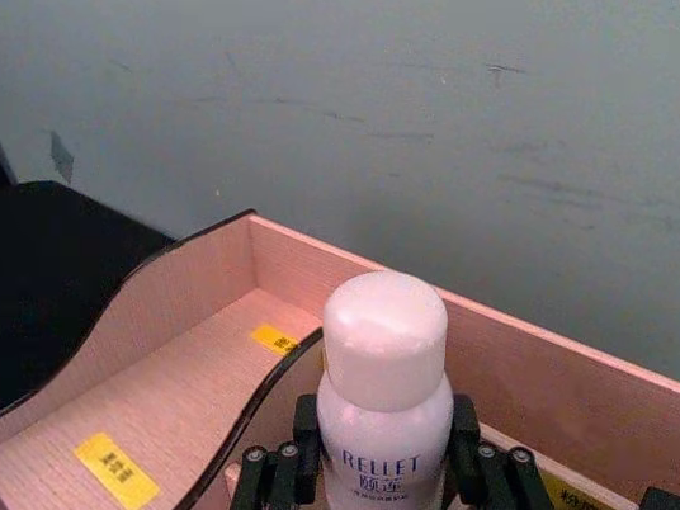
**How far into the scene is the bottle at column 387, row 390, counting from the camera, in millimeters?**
The depth is 128 mm.

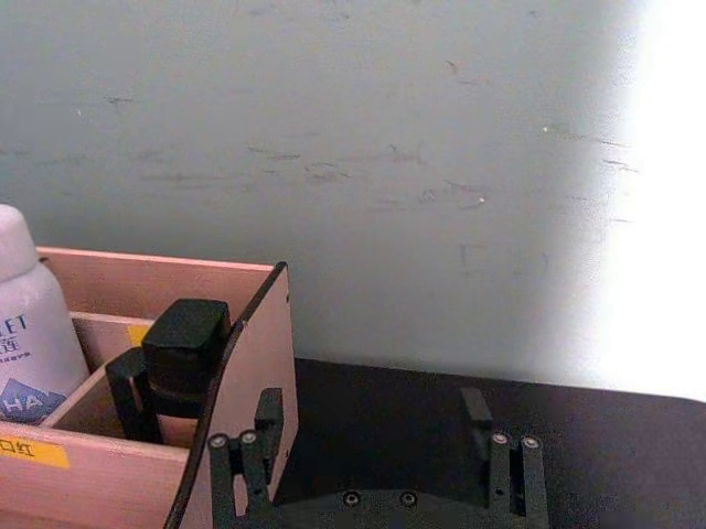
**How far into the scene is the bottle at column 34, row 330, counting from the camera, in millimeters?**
The depth is 196 mm.

